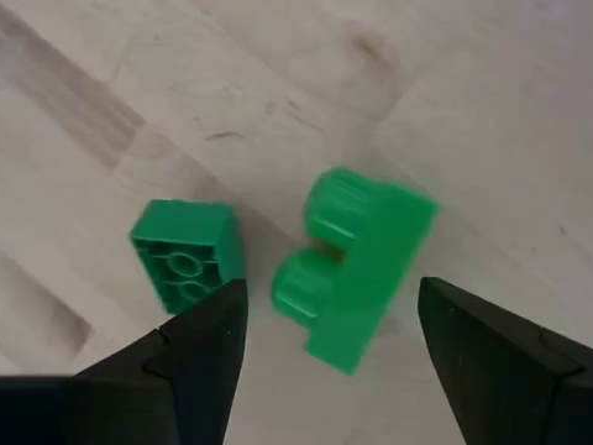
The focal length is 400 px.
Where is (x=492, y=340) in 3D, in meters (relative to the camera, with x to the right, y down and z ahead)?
(0.035, 0.021, 0.072)

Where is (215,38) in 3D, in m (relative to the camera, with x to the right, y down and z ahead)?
(-0.031, -0.070, 0.154)

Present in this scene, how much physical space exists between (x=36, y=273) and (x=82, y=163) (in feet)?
0.194

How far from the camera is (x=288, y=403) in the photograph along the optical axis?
17.8 centimetres

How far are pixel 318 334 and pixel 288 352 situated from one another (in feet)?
0.141

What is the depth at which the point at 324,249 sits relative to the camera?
159mm

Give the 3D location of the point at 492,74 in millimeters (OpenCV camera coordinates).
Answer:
(69, -52, 142)

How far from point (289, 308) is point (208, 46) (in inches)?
4.10

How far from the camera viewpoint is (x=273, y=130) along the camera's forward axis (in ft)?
0.514

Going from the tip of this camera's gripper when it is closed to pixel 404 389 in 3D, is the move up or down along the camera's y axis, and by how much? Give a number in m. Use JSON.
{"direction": "down", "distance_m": 0.051}

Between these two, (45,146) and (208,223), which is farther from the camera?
(45,146)

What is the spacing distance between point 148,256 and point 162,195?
1.34 inches

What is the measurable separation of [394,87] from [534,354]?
110 millimetres

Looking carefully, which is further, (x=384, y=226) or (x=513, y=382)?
(x=384, y=226)

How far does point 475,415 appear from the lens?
0.078 m

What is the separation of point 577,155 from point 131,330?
7.68 inches

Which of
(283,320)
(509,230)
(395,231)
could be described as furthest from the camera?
(283,320)

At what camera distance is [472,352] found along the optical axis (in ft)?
0.257

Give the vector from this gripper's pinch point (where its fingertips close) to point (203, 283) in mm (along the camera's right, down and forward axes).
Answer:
(-45, 4, 43)

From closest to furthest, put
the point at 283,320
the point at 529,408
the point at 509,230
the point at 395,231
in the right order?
the point at 529,408, the point at 395,231, the point at 509,230, the point at 283,320

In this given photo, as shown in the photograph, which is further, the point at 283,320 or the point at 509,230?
the point at 283,320

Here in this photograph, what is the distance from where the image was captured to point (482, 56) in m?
0.141

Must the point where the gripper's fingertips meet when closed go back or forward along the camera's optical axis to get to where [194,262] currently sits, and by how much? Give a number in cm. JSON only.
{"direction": "forward", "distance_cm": 3.8}

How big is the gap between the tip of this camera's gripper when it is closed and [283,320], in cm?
6.8

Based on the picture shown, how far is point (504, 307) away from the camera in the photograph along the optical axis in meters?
0.155

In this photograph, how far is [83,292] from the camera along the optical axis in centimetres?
18.4

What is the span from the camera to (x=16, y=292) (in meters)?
0.189
